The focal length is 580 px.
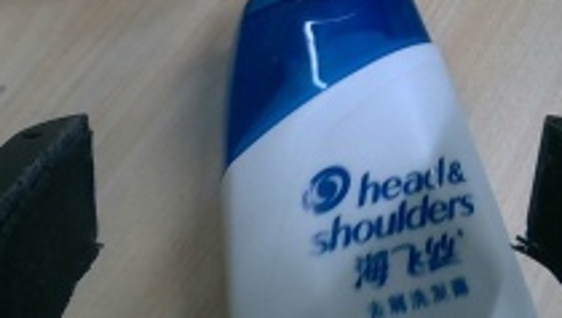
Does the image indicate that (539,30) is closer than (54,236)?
No

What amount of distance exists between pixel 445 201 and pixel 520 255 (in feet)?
0.168

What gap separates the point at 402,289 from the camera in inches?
4.19

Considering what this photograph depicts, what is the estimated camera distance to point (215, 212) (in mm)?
141

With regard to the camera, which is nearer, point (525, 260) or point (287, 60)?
point (287, 60)

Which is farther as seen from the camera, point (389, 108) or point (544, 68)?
point (544, 68)

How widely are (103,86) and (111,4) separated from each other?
0.078 feet

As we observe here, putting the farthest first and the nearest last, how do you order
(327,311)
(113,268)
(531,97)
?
(531,97), (113,268), (327,311)

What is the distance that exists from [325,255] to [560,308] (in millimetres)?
76

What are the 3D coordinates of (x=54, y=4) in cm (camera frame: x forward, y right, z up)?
(14.8, -5.9, 4.1)

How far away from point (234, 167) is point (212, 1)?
5.9 centimetres

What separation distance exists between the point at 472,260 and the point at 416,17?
0.054m

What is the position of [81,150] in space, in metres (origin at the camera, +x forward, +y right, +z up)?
(0.093, -0.032, 0.001)

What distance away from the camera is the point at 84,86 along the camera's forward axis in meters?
0.143

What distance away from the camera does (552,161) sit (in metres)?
0.093

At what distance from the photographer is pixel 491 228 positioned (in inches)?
4.43

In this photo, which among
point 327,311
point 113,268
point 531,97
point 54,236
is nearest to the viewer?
point 54,236

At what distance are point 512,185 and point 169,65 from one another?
0.095 m

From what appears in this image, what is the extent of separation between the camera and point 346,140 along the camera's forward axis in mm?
113

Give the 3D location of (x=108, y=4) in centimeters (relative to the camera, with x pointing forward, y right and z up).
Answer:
(15.0, -4.6, 4.1)

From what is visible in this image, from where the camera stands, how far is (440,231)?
10.9 centimetres

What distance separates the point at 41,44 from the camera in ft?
0.473

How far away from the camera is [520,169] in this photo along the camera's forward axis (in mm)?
157
